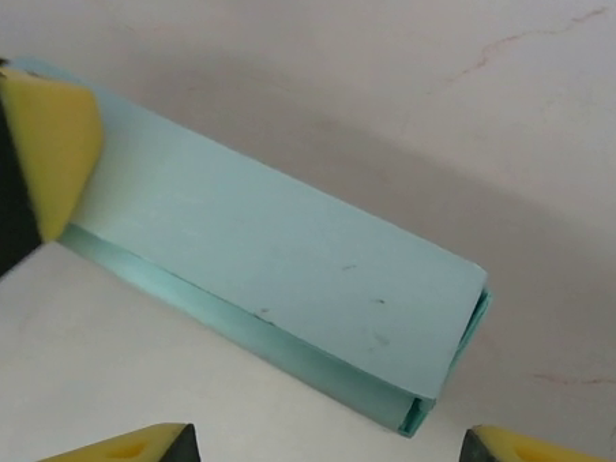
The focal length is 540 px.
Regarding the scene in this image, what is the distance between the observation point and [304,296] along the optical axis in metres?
0.12

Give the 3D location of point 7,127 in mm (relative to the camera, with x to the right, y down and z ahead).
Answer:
(-57, -20, 104)

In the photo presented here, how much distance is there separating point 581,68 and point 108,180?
0.742 ft

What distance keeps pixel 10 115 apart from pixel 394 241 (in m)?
0.09

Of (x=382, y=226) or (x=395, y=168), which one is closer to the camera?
(x=382, y=226)

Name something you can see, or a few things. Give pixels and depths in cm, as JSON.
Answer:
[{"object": "paper box", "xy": [284, 267], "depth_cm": 12.8}]

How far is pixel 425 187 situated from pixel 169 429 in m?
0.18

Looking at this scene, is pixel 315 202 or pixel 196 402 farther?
pixel 196 402

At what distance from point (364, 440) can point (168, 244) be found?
12.9 centimetres

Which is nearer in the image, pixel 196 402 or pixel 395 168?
pixel 196 402

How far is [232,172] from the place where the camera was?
0.14 metres

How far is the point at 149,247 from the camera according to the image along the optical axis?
0.13m

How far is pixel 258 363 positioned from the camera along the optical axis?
8.94 inches

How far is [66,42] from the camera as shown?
0.950 feet

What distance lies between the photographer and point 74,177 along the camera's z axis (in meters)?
0.12

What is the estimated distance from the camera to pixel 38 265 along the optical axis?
0.25 metres

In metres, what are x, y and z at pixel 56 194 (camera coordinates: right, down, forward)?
(-0.054, -0.008, 0.116)

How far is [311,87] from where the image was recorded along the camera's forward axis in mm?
267
